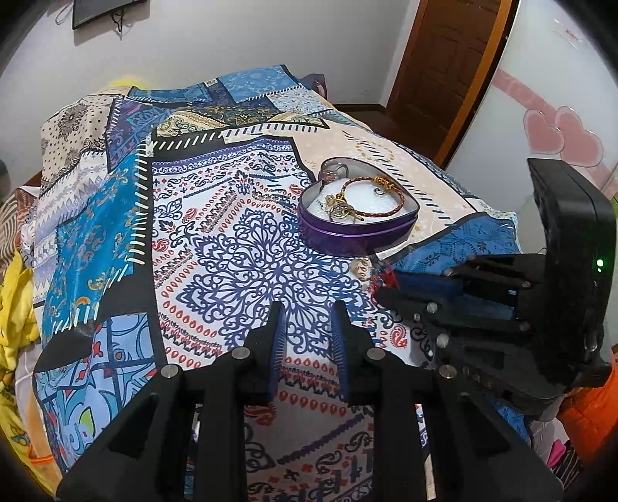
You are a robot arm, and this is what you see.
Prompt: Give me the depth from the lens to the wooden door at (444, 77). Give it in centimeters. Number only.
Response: 120.6

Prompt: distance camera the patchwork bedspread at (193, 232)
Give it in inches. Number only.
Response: 6.7

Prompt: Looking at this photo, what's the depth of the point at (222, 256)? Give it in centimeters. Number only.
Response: 16.7

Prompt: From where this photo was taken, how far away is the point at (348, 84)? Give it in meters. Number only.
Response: 1.536

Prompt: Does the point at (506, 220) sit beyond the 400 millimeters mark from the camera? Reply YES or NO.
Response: NO.

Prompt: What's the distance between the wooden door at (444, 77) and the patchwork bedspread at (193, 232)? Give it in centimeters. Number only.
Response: 196.9

